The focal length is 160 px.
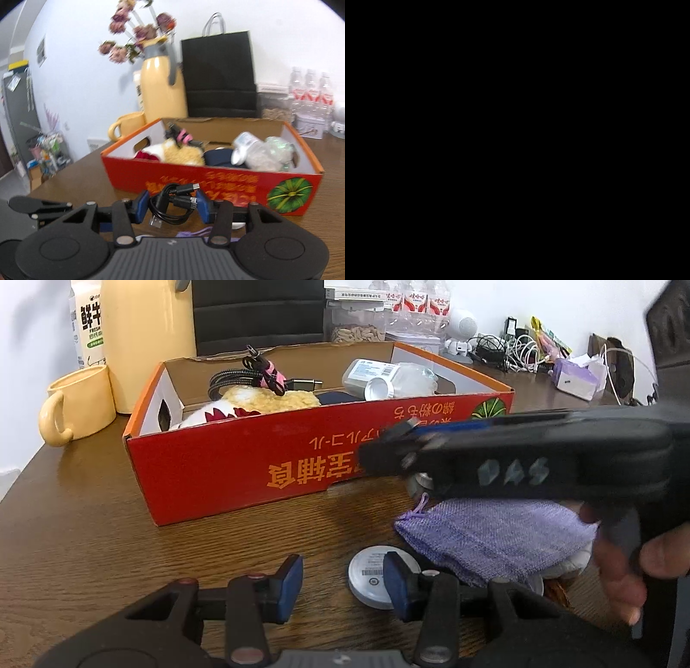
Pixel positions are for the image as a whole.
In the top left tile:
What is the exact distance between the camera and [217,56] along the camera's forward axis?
0.440 metres

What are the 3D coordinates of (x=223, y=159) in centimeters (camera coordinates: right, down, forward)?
(8.5, 0.7, 26.3)

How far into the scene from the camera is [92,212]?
0.075 m

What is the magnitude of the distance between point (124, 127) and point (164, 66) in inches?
9.07

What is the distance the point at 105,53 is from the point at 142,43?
25.7cm

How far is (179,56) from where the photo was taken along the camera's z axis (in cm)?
56.6

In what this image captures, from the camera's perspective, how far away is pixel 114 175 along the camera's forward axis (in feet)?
0.859

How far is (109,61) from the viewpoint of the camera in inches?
30.52

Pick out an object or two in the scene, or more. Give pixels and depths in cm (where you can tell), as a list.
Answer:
- red box [211, 179]: 18.3 cm
- black USB cable [173, 202]

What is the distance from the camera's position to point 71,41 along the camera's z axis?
2.740ft

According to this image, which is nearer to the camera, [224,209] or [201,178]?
[224,209]

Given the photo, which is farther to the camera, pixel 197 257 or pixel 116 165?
pixel 116 165

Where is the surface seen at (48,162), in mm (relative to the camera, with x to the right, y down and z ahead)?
(-1408, 84, 1425)

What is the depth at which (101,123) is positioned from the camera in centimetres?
104.6

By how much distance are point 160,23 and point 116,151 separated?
43.8 cm

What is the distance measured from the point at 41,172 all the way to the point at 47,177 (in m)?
0.171

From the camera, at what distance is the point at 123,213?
7.9cm

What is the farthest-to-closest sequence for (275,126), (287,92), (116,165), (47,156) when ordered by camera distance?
(47,156)
(287,92)
(275,126)
(116,165)
